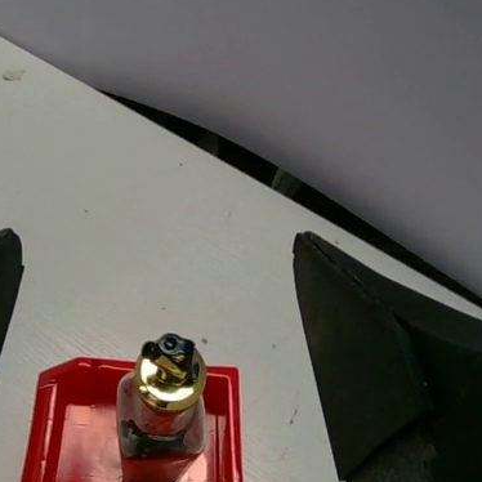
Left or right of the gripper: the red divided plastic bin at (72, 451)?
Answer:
Left.
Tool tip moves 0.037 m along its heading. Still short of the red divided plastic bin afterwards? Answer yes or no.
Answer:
No.
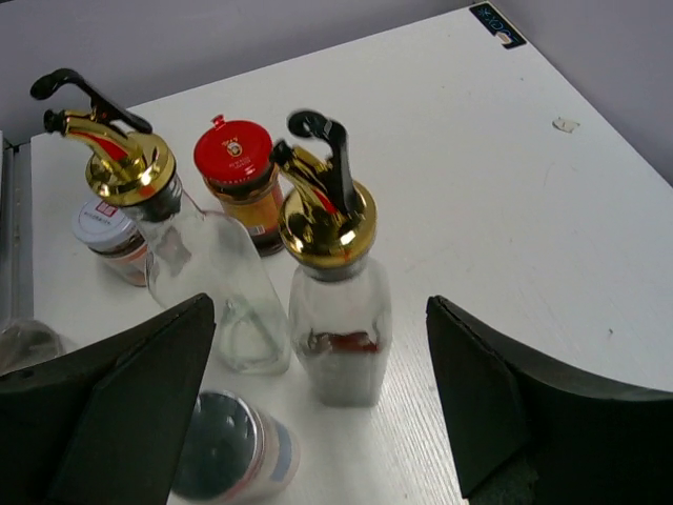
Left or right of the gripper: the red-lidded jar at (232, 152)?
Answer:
Left.
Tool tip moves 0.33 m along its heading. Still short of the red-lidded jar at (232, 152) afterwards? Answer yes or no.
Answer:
No.
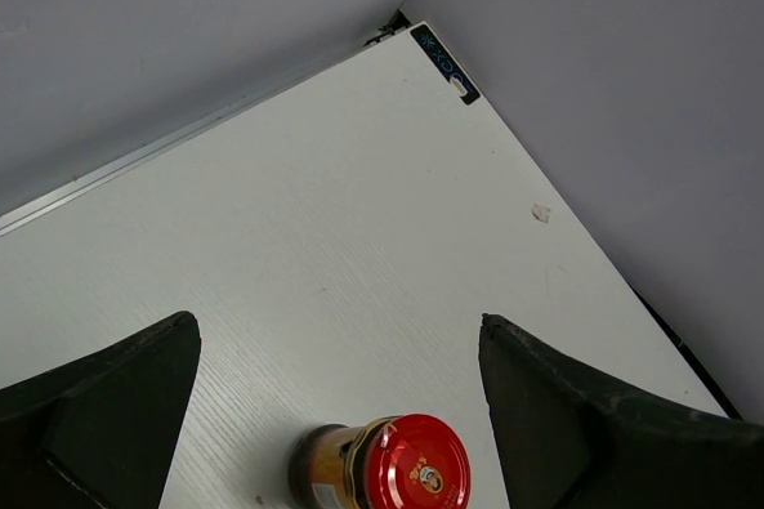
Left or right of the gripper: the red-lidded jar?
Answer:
Right.
